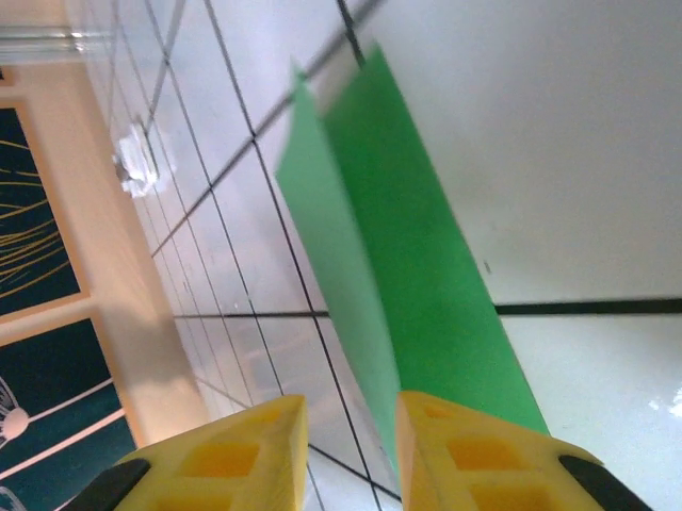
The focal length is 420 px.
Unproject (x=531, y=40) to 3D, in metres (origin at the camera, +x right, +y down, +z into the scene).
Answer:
(0.042, -0.049, 0.093)

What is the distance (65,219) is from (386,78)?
0.708 metres

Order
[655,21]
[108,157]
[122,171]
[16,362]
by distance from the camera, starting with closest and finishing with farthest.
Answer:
[655,21], [122,171], [16,362], [108,157]

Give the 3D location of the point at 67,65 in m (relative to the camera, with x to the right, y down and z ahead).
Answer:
(-0.455, -0.325, 0.694)

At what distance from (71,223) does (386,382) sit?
67.7 cm

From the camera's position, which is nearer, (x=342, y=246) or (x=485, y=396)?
(x=485, y=396)

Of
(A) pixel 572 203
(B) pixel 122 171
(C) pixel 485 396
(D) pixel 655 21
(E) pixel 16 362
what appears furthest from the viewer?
(E) pixel 16 362

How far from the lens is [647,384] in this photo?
0.095m

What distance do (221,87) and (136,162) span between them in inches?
9.60

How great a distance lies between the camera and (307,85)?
16.9 centimetres

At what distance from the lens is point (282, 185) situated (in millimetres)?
213

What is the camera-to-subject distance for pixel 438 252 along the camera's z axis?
0.448 ft

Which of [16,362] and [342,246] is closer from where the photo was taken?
[342,246]

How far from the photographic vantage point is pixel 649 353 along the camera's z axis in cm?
9.2

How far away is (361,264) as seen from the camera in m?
0.175

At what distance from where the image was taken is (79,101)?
2.287 feet

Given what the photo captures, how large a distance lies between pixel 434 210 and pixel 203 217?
0.876ft

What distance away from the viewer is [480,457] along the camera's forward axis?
0.071m

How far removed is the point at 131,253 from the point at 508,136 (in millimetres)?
723

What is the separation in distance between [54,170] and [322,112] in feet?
2.249

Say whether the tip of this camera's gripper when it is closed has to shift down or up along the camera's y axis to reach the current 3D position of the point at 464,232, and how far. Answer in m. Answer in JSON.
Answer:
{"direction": "up", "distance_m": 0.043}

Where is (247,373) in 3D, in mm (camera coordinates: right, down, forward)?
(-86, 105, 389)

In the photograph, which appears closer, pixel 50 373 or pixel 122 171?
pixel 122 171

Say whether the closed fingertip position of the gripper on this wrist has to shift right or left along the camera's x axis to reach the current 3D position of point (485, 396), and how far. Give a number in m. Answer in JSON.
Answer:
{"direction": "right", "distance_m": 0.044}

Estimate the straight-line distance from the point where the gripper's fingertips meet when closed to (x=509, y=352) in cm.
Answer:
5.8

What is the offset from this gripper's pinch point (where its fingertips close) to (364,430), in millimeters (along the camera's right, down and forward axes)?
(11, 56, 130)

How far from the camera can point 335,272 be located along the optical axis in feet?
0.644
